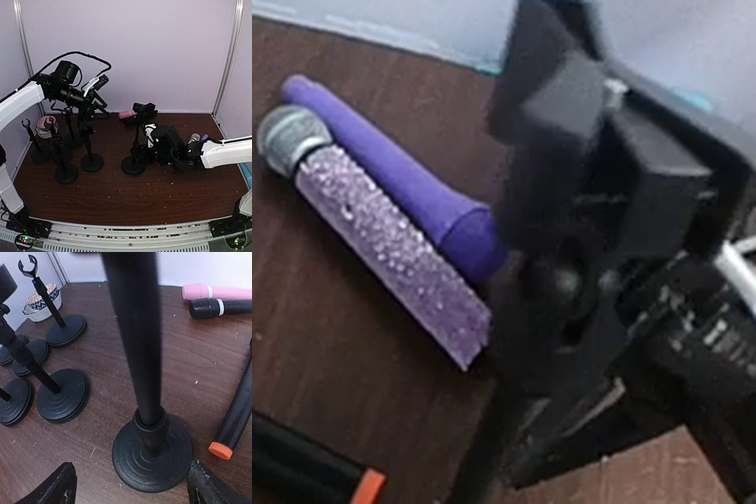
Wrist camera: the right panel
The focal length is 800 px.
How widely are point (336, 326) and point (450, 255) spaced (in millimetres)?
87

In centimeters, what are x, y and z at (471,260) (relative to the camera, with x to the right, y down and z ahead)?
(-2.1, 0.5, 51.6)

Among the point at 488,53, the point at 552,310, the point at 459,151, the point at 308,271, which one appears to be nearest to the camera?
the point at 552,310

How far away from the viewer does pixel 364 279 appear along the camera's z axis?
1.702ft

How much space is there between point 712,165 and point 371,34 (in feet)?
2.286

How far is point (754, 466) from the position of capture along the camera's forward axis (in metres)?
0.226

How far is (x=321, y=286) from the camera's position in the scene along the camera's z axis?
19.91 inches

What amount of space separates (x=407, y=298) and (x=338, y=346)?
5.2 centimetres

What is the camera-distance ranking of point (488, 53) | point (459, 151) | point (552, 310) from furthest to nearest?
point (488, 53), point (459, 151), point (552, 310)

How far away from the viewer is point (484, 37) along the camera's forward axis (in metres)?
0.782

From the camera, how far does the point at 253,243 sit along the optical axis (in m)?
0.517

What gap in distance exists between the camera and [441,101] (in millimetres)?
679

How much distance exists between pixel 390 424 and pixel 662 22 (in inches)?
19.19

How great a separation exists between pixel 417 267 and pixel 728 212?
0.358m

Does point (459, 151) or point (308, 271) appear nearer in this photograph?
point (308, 271)

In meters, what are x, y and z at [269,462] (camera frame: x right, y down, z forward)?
(-0.120, 0.107, 0.387)

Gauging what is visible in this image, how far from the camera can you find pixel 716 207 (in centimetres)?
14.9

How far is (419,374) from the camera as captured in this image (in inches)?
18.83

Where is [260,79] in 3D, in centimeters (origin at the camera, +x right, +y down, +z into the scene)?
(-20.0, -14.9, 64.4)

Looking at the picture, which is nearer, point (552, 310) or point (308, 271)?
point (552, 310)

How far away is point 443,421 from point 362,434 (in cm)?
4.9

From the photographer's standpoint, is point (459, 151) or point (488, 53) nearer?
point (459, 151)

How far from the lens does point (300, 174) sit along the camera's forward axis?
535 millimetres
